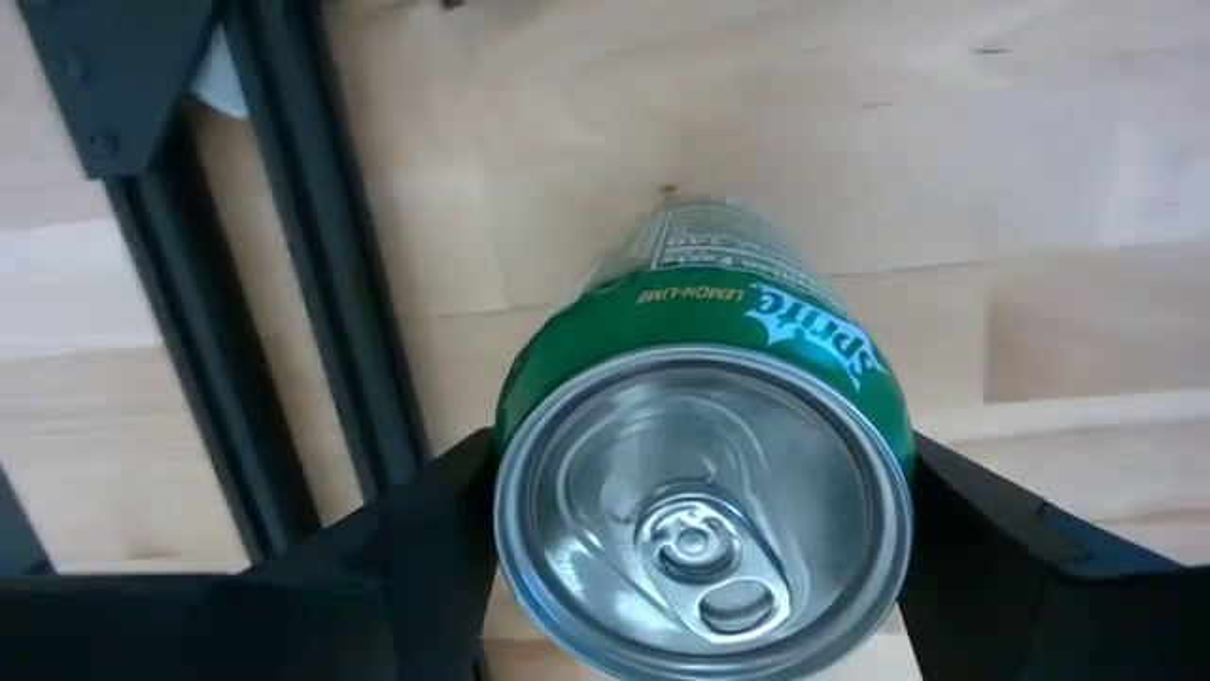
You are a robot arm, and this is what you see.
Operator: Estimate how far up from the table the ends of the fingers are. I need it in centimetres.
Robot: 9.0
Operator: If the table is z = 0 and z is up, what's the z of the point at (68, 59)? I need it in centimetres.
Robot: 1.8
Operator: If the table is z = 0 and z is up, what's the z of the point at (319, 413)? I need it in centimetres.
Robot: 0.0
